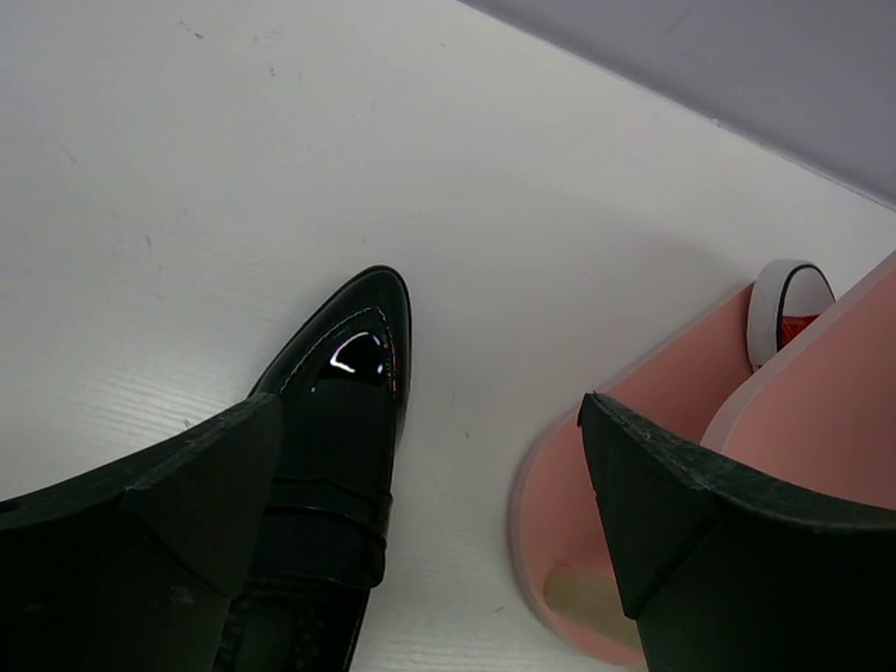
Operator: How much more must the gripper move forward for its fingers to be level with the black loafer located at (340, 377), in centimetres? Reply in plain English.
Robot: Looking down the gripper's axis, the fingertips are behind the black loafer located at (340, 377) by 9.2 centimetres.
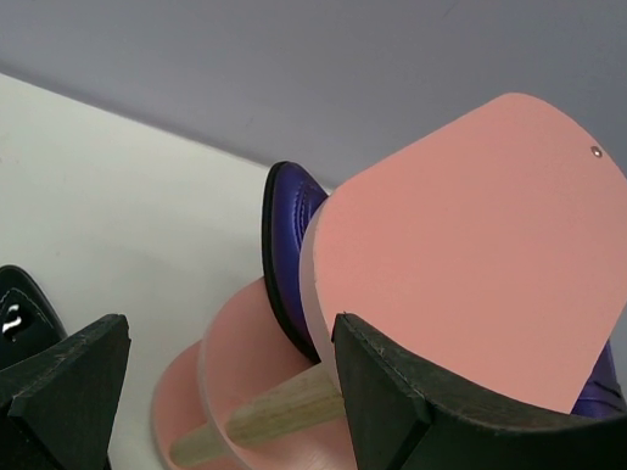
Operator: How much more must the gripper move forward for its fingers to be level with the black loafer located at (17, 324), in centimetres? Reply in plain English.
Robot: Looking down the gripper's axis, the fingertips are behind the black loafer located at (17, 324) by 16.6 centimetres.
